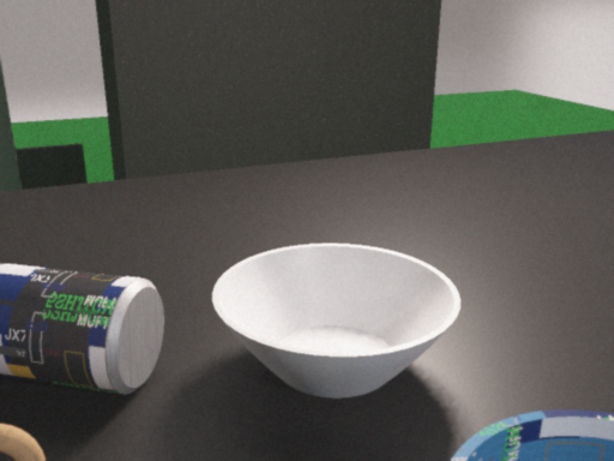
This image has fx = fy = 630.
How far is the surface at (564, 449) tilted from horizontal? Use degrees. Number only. 90
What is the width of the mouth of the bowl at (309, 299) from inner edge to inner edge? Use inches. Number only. 5.5
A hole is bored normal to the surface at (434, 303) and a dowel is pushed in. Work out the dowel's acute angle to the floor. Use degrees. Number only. 33
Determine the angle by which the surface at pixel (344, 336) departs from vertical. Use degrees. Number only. 90
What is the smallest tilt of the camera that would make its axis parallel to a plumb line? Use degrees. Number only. 69
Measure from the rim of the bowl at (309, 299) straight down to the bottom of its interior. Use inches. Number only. 1.8
